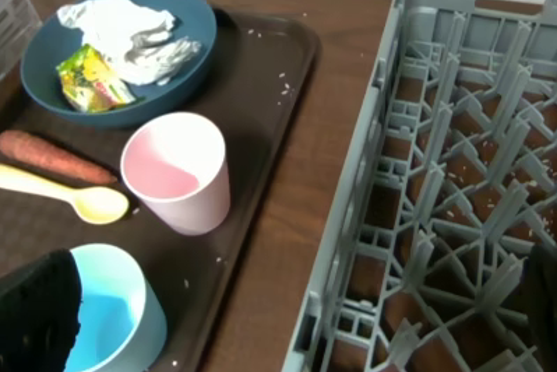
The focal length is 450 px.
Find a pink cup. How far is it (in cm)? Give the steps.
Location: (173, 154)
Edge pixels: (142, 127), (226, 211)
Size in the image = sqrt((226 - 142)**2 + (211 - 127)**2) = 119 px
Actual size ~ 9.3 cm
Depth = focal length * actual size / size in the image = 450 * 9.3 / 119 = 35.2 cm
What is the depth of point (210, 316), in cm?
33.0
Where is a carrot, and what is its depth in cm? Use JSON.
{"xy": [27, 148], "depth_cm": 41.8}
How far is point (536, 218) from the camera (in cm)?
34.4
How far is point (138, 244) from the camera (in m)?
0.38
